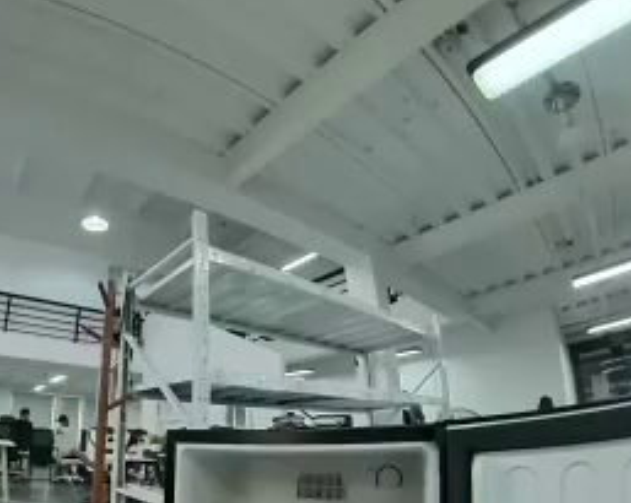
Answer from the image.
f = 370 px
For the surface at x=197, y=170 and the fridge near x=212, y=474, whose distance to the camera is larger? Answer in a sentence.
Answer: Measured from the camera, the farther of the surface at x=197, y=170 and the fridge near x=212, y=474 is the surface at x=197, y=170.
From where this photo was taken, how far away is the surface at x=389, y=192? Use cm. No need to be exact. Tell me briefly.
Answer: The surface at x=389, y=192 sits 290 cm from the camera.
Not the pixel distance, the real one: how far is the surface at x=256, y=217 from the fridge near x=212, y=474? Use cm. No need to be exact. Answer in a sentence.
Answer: From the surface at x=256, y=217 to the fridge near x=212, y=474 it is 202 cm.
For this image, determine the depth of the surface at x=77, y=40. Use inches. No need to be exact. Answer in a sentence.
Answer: From the lens, the surface at x=77, y=40 is about 55 in away.
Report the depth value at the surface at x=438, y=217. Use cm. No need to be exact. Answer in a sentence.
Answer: Relative to the camera, the surface at x=438, y=217 sits at a depth of 328 cm.
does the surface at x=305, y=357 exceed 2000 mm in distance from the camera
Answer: yes
